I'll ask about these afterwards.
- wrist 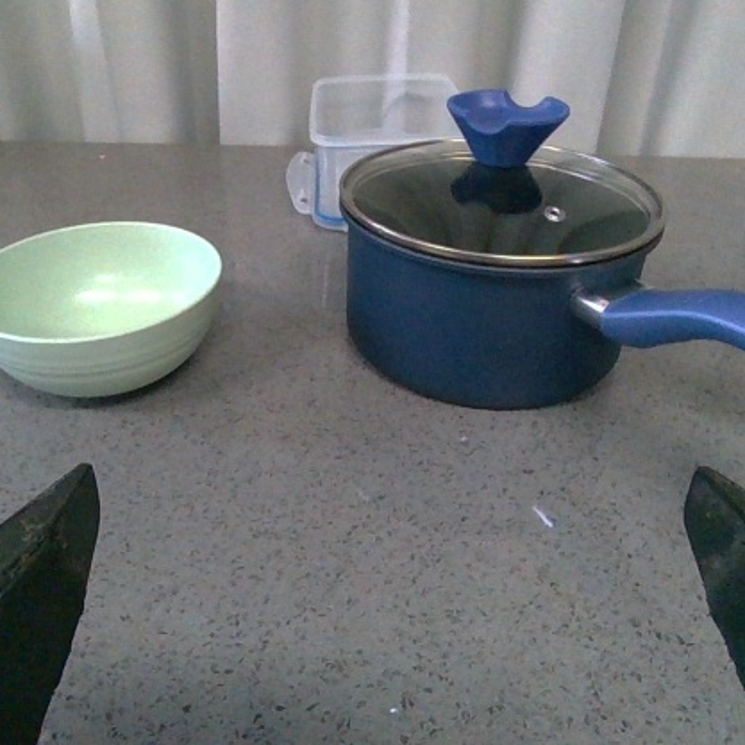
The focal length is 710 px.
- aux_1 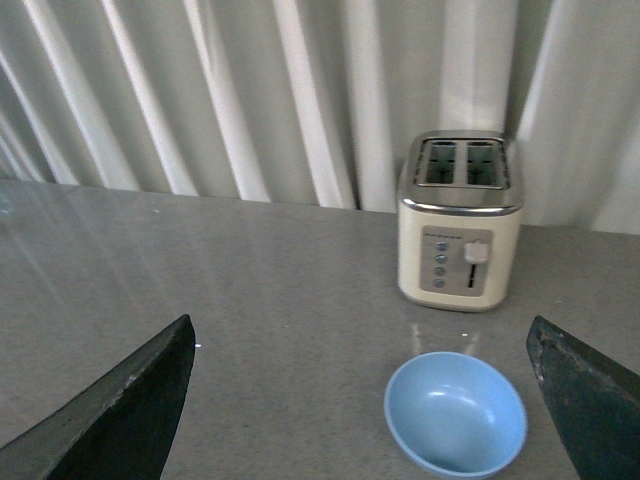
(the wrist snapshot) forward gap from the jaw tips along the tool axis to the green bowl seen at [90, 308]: 30.4 cm.
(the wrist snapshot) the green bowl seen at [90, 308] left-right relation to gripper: Left.
